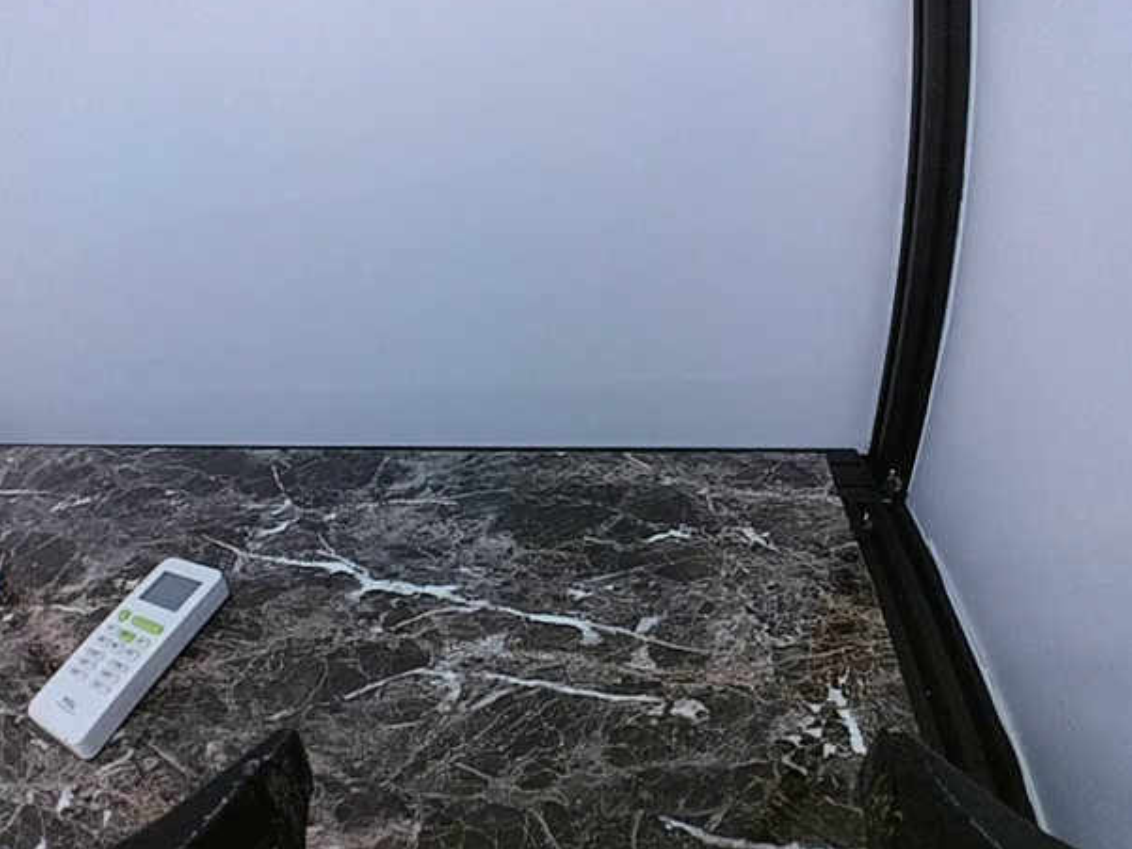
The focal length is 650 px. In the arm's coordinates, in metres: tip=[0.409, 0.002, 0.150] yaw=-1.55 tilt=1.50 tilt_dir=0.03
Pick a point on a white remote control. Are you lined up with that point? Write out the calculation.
White remote control: pixel (117, 665)
Spot straight below the gripper: below the picture
Offset right in the picture ~ -0.250 m
Offset up in the picture ~ 0.115 m
Picture right, in the arm's axes = (cos(yaw), sin(yaw)) = (cos(-1.55), sin(-1.55)) = (0.021, -1.000)
Picture up, in the arm's axes = (-sin(yaw), cos(yaw)) = (1.000, 0.021)
Move = offset right * picture right + offset up * picture up = -0.250 * (0.021, -1.000) + 0.115 * (1.000, 0.021) = (0.110, 0.252) m
Goal = tip + move = (0.409, 0.002) + (0.110, 0.252) = (0.519, 0.254) m
Distance to move = sqrt(0.110**2 + 0.252**2) = 0.275 m
Lined up (within 0.02 m)? 0.275 >= 0.02, so no
